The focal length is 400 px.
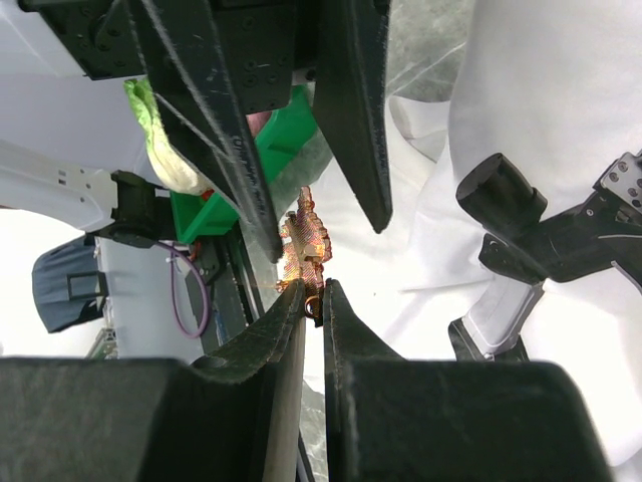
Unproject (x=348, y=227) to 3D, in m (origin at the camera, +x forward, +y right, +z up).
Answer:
(0.365, 0.018, 0.011)

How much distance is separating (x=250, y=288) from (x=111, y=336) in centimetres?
56.7

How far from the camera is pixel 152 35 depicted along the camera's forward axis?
130 millimetres

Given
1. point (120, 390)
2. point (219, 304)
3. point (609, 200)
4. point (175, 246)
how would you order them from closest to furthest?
point (120, 390) → point (609, 200) → point (219, 304) → point (175, 246)

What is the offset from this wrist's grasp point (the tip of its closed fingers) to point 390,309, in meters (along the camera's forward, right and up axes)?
(0.171, 0.055, -0.039)

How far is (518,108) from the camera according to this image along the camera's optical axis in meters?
0.175

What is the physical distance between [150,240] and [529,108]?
479mm

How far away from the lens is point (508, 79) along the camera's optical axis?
0.170 metres

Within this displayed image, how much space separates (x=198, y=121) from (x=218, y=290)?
430mm

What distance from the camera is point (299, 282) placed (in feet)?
0.449

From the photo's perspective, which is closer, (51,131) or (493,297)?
(493,297)

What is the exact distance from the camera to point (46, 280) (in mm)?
1348

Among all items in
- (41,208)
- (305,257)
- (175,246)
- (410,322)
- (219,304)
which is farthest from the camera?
(175,246)

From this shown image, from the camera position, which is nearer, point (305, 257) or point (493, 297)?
point (305, 257)

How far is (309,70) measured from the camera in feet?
0.600

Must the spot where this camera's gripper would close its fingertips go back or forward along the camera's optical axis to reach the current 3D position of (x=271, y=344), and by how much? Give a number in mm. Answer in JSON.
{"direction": "back", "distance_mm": 65}

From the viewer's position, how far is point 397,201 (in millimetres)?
328

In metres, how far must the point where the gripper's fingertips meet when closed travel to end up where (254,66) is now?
0.095

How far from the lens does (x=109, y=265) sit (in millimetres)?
936

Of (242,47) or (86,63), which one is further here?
(86,63)

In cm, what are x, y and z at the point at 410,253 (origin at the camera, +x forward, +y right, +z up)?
(28.5, 5.9, -1.1)

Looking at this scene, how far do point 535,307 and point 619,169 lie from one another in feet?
0.349

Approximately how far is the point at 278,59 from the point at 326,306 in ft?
0.363

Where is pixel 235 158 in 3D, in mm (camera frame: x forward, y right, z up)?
(129, -31, 26)

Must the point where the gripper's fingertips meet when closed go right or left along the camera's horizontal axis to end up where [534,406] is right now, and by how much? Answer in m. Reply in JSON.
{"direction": "right", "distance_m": 0.021}

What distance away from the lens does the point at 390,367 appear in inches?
1.29

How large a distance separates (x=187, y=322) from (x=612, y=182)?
22.74 inches
